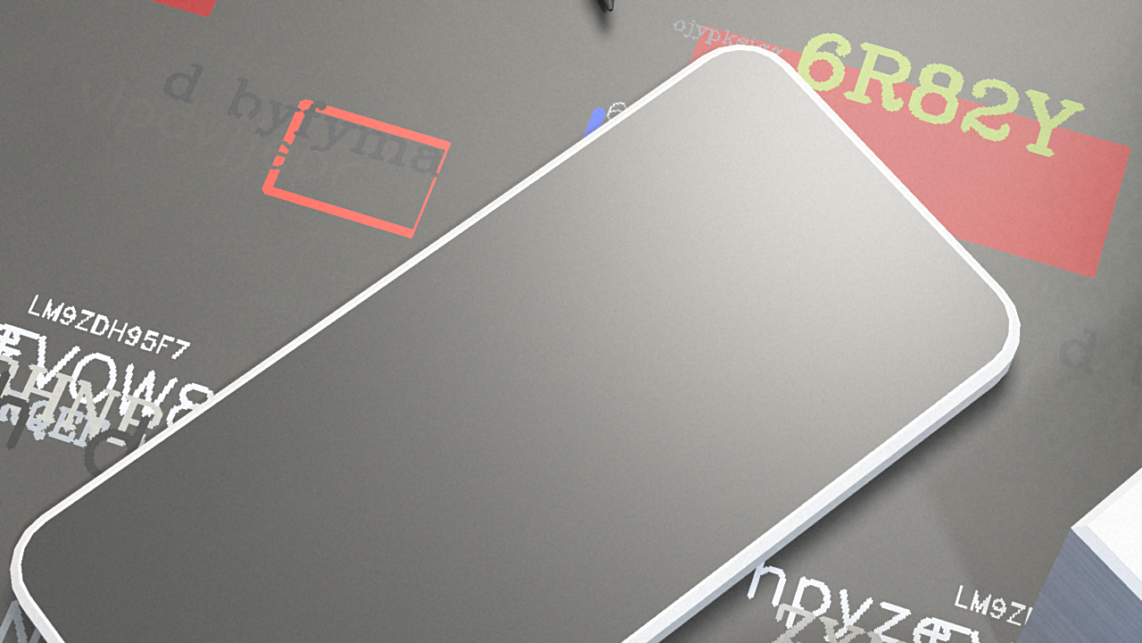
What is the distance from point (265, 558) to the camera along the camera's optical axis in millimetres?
413

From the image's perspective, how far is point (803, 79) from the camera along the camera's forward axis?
45.0cm

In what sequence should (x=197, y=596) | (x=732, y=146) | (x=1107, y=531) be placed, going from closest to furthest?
(x=1107, y=531) → (x=197, y=596) → (x=732, y=146)

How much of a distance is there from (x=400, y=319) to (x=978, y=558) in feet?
0.334

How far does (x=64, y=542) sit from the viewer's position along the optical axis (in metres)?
0.414

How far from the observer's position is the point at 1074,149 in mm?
452

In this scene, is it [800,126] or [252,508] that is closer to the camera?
[252,508]

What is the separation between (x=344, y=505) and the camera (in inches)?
16.40

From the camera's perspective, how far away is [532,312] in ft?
1.412

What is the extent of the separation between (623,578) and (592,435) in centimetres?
2.5

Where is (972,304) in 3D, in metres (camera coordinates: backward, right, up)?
(-0.430, 0.066, 0.003)

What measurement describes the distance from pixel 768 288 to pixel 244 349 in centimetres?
8.8

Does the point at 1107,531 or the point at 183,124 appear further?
the point at 183,124

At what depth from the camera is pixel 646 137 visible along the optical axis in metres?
0.444

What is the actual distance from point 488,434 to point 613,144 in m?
0.057

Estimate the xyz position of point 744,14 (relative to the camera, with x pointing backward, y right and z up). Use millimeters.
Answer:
(-464, 31, 54)

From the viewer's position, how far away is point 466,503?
16.39 inches

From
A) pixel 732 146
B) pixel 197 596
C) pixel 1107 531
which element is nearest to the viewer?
pixel 1107 531

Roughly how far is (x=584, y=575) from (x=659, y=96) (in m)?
0.088

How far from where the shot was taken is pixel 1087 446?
0.428 meters

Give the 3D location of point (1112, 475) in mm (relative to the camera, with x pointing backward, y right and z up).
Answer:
(-426, 88, -25)
